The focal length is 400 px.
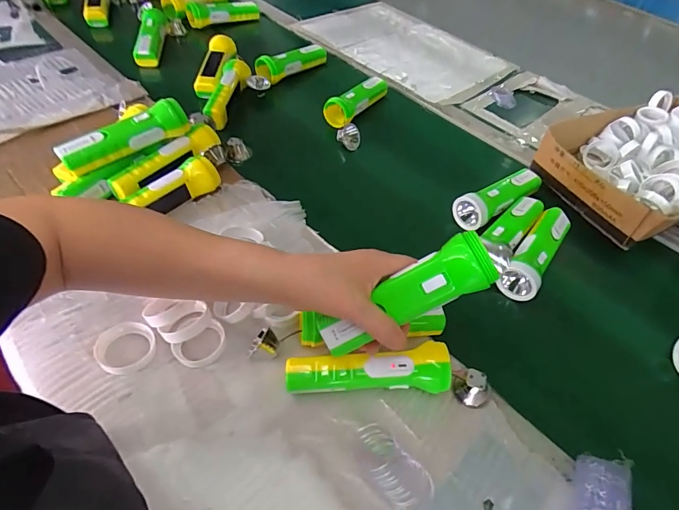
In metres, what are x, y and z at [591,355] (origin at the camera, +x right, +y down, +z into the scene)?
(0.332, 0.132, 0.498)

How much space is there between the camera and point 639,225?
1.595 ft

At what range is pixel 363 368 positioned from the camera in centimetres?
39.3

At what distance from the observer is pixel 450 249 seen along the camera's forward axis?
1.078 feet

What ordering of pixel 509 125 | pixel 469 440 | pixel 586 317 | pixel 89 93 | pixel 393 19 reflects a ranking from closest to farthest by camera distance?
pixel 469 440, pixel 586 317, pixel 89 93, pixel 509 125, pixel 393 19

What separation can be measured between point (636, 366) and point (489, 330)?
0.604 ft

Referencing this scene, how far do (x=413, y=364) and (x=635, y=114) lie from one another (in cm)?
58.7

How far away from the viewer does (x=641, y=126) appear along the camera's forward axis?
23.81 inches

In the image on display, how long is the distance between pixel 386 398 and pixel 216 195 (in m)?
0.351

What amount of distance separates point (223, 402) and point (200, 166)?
0.294 meters

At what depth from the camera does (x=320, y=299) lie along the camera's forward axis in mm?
329

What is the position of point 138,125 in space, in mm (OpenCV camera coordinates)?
(-237, -155, 507)

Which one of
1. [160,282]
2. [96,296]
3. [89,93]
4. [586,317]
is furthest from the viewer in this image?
[89,93]

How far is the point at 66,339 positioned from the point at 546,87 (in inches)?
33.44

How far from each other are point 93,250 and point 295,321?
21.1 centimetres

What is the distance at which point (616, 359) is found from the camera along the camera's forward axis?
0.483m

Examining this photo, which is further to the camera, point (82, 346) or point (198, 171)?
point (198, 171)

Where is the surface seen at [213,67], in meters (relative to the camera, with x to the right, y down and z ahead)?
(-0.211, -0.318, 0.708)

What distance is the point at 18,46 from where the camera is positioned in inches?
24.91

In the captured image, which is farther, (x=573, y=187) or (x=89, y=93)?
(x=89, y=93)

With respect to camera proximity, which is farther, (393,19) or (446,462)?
(393,19)

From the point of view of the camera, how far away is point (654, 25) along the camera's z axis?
1.902m

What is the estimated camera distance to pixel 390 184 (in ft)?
2.257
